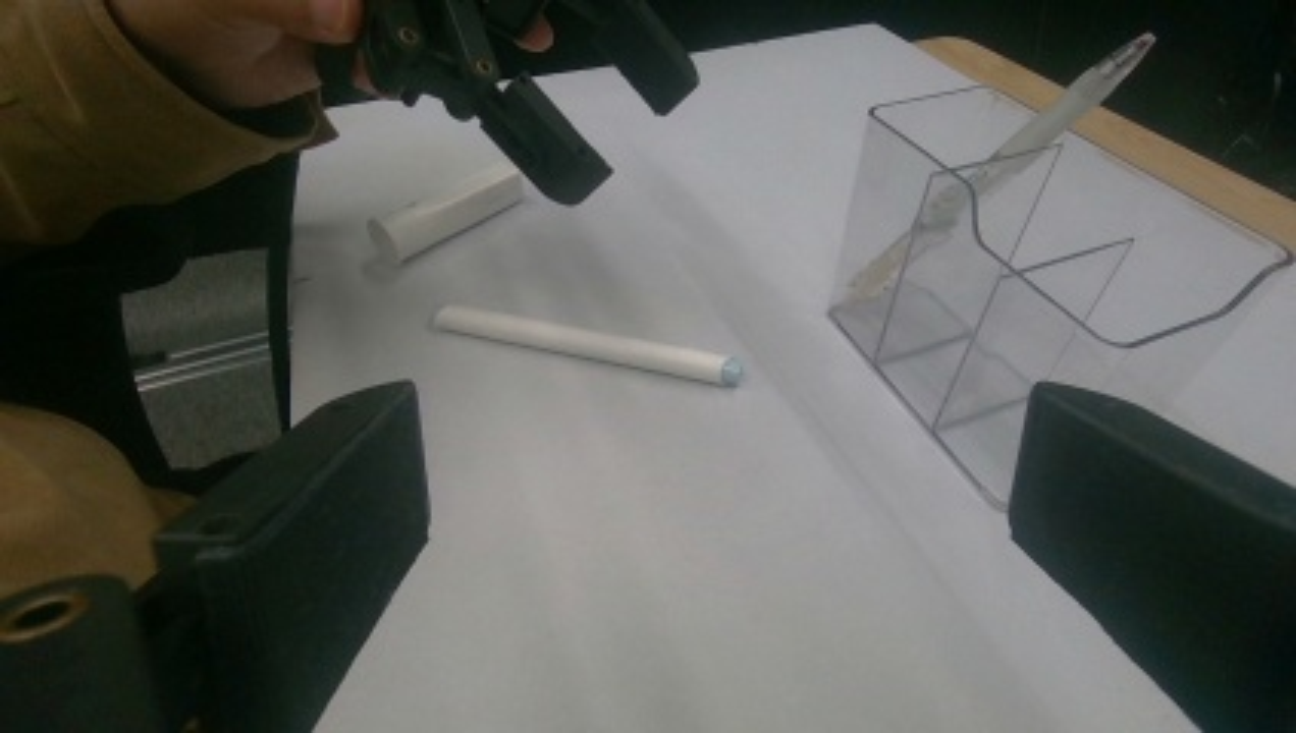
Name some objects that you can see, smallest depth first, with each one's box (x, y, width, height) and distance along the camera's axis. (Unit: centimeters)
clear white pen: [850, 34, 305, 265], 22.3 cm
clear plastic organizer: [828, 89, 465, 418], 22.5 cm
white cylindrical tube: [434, 305, 309, 83], 28.3 cm
white cylindrical tube: [367, 165, 156, 101], 34.4 cm

